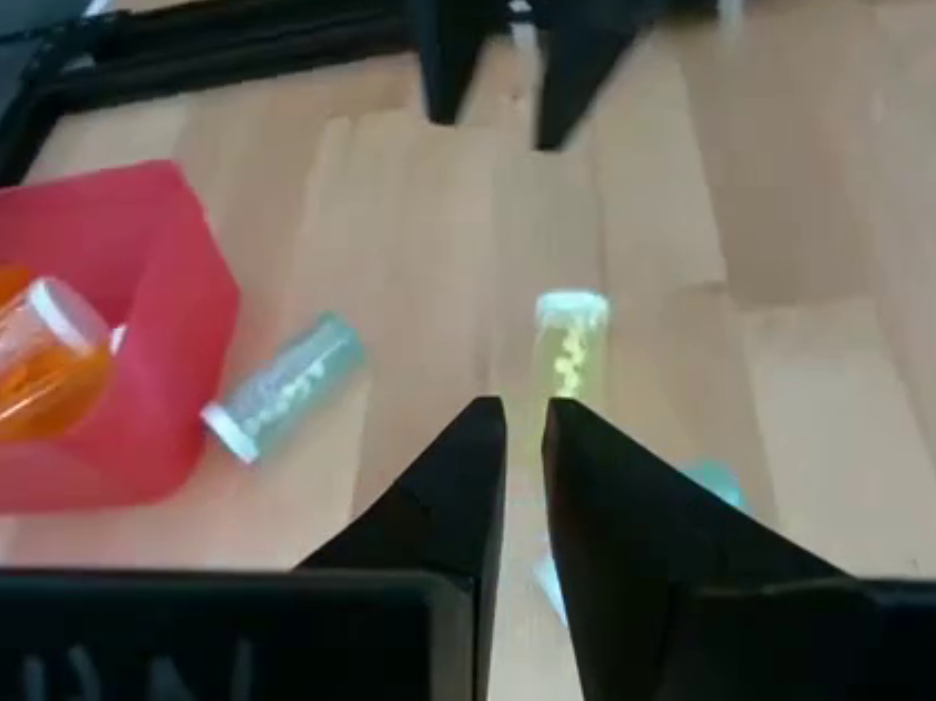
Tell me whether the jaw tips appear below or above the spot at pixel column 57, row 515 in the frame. above
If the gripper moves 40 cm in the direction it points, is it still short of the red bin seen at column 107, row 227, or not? no
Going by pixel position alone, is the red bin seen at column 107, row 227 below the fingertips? no
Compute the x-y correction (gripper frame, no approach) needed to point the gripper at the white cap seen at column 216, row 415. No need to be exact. 10 cm left and 7 cm down
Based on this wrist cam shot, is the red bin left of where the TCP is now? yes
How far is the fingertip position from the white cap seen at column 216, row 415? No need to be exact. roughly 18 cm
